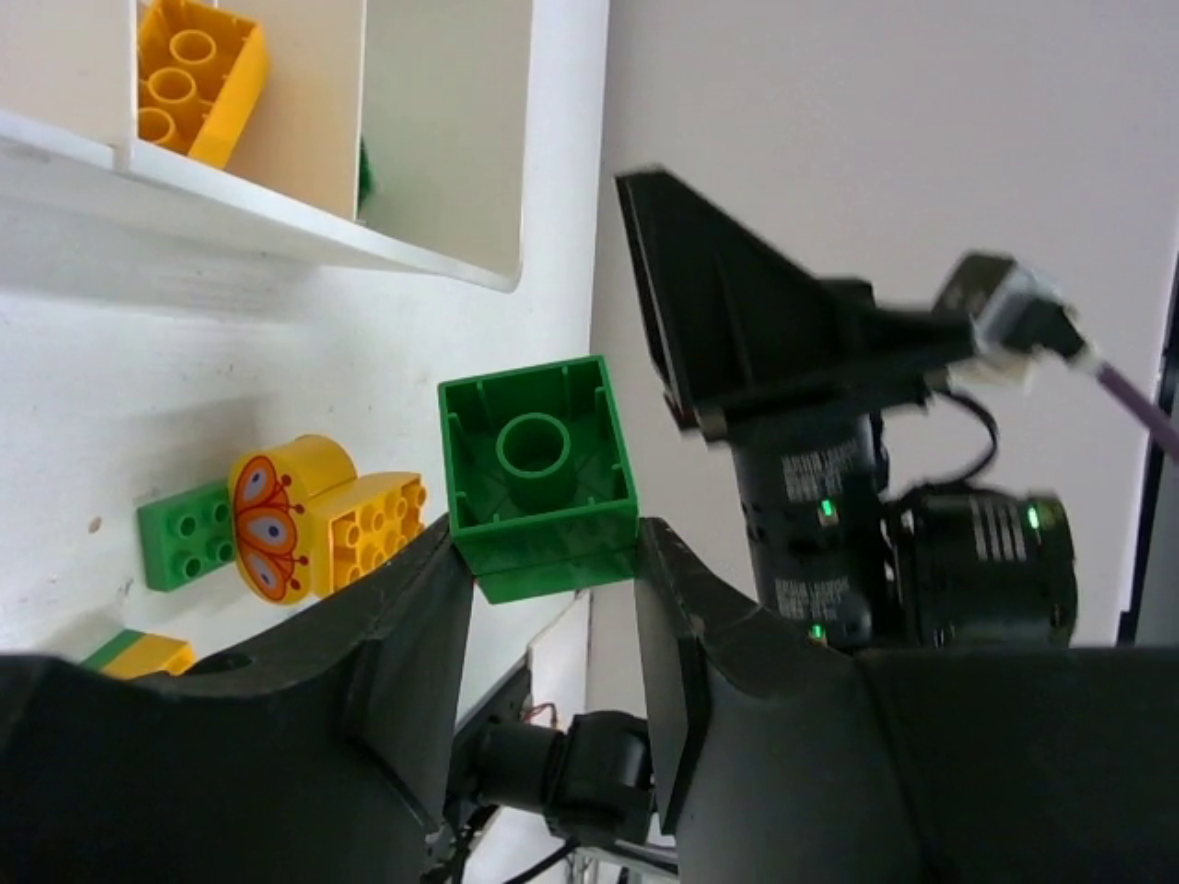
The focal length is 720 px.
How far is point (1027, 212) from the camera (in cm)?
67.3
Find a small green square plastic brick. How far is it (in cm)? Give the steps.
Position in the image: (542, 498)
Edges: (519, 371), (557, 592)
Apparent size = sqrt((557 - 519)^2 + (592 - 371)^2) = 224 px
Real size ≈ 4.6 cm
Depth = focal length * real size / apparent size = 720 * 4.6 / 224 = 14.8 cm
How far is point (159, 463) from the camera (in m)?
0.26
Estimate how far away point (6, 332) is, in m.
0.20
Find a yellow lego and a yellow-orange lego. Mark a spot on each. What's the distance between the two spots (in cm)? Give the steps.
Yellow lego: at (133, 654), depth ≈ 23.7 cm
Yellow-orange lego: at (317, 523), depth ≈ 25.1 cm
Gap in the image plane ≈ 7.1 cm
Depth gap = 25.1 - 23.7 = 1.4 cm
Distance = sqrt(gap in the image plane^2 + depth gap^2) = sqrt(7.1^2 + 1.4^2) = 7.2 cm
